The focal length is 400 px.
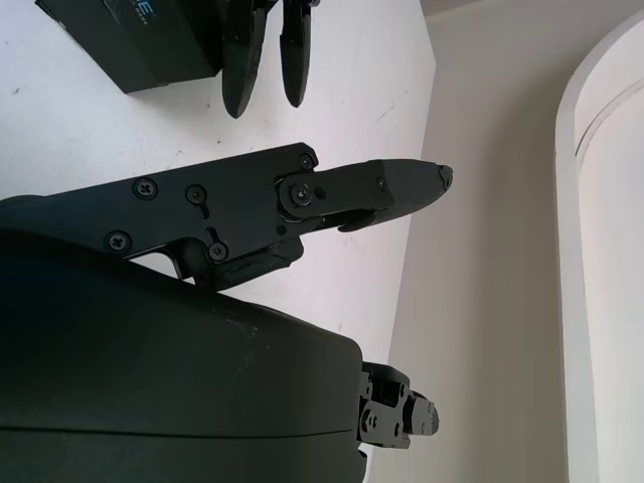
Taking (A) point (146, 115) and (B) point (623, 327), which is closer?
(A) point (146, 115)

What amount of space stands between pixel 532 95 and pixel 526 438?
744 mm

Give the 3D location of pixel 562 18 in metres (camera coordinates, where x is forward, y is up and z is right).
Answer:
(0.970, 0.554, 0.576)

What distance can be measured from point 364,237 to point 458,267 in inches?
12.86

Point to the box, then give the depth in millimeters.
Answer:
[135, 36], 202 millimeters

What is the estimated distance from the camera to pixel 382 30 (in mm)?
638

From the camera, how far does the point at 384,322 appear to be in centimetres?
69.5

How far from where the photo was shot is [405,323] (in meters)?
0.810

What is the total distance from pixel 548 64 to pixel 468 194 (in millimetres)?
386

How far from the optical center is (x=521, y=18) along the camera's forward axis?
1.014 m

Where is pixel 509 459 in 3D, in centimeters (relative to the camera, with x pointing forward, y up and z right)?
(66.2, -36.6, 30.2)

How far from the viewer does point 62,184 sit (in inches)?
8.14

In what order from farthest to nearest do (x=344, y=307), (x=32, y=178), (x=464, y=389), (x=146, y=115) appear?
(x=464, y=389)
(x=344, y=307)
(x=146, y=115)
(x=32, y=178)

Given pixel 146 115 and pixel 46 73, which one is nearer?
pixel 46 73

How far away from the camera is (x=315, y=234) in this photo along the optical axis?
0.459 meters

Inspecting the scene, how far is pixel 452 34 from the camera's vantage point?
1.081 meters

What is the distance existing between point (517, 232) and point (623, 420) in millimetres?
377

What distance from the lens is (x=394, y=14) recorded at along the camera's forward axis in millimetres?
688
